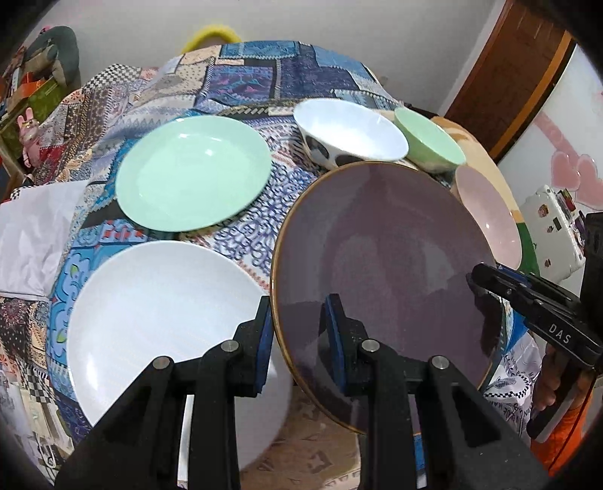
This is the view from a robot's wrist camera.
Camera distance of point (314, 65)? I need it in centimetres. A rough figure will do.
about 52 cm

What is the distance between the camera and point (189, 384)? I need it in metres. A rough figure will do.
about 0.06 m

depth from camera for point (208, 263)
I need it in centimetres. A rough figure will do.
about 17 cm

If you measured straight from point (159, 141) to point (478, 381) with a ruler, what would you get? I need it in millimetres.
about 405 mm

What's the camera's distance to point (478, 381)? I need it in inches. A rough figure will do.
about 4 in

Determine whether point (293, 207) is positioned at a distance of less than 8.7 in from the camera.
yes

